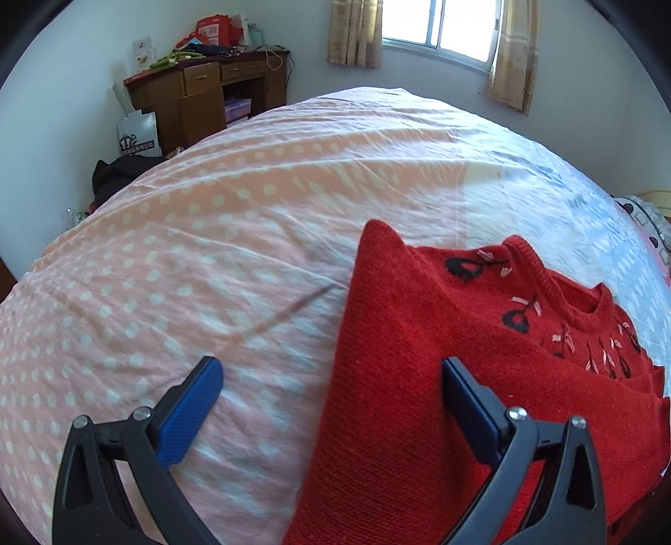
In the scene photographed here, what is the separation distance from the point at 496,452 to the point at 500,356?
63 mm

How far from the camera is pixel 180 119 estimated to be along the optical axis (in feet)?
3.14

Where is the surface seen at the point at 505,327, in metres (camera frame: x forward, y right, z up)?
(0.114, 0.096, -0.023)

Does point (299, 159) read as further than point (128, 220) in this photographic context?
Yes

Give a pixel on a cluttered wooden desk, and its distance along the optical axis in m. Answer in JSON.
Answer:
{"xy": [209, 88], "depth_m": 0.951}

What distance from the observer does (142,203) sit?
0.496 ft

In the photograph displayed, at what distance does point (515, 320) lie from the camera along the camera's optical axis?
0.401 ft

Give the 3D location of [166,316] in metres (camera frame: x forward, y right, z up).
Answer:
(0.108, -0.079, -0.015)

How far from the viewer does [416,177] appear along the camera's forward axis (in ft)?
0.69

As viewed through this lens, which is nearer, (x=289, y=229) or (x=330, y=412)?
(x=330, y=412)

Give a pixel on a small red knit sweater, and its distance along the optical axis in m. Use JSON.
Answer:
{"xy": [412, 376], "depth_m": 0.093}

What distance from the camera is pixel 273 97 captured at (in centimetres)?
149.6

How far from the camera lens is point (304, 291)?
12.6cm

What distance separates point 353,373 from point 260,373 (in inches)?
1.51

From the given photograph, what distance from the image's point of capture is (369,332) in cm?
10.3

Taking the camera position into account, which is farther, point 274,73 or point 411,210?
point 274,73

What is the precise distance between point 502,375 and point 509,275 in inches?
3.20

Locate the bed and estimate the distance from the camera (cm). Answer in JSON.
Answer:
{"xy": [209, 234], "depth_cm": 14.2}

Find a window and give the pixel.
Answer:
(440, 25)

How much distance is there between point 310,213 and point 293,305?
0.225 ft

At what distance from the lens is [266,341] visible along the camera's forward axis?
0.357 feet
